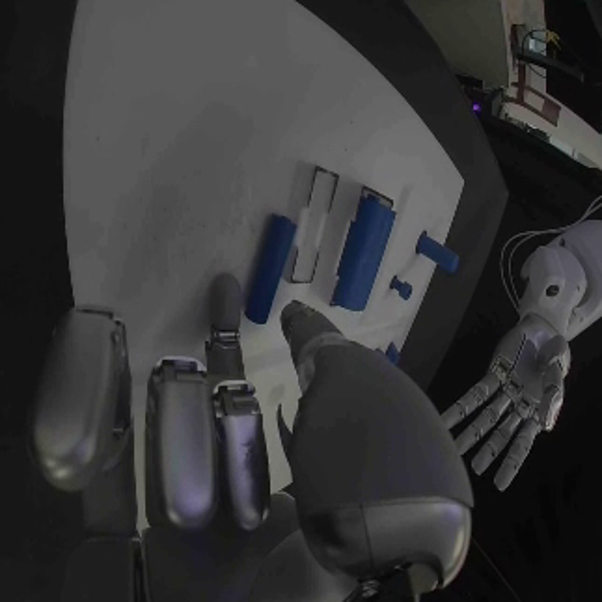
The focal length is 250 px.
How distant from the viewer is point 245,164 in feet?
0.408

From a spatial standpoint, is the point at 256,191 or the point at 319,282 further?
the point at 319,282

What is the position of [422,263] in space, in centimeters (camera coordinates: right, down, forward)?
(15.7, -4.2, 30.8)

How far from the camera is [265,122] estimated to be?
123 mm

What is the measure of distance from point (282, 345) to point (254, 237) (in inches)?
2.91

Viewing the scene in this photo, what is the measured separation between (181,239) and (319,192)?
0.292ft

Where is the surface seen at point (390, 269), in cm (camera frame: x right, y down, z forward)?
(9.3, -2.8, 25.6)

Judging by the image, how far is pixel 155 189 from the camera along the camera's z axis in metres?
0.099

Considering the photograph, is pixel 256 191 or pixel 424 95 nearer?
pixel 256 191

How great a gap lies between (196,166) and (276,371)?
5.30 inches

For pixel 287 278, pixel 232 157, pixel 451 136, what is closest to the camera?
pixel 232 157

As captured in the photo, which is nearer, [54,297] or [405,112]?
[54,297]

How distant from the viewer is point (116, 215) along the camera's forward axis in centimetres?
9.0

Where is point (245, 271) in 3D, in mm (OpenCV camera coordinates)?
(-33, -15, 147)

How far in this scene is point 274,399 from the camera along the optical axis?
20.6 cm

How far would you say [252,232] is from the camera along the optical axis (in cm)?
14.1

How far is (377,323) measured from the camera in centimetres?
27.7

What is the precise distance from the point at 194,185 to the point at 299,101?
0.234ft

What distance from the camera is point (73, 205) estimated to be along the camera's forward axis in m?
0.074

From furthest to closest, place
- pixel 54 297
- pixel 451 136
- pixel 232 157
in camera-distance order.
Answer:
pixel 451 136 > pixel 232 157 > pixel 54 297

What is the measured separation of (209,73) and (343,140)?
95 mm

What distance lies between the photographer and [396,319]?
310 mm
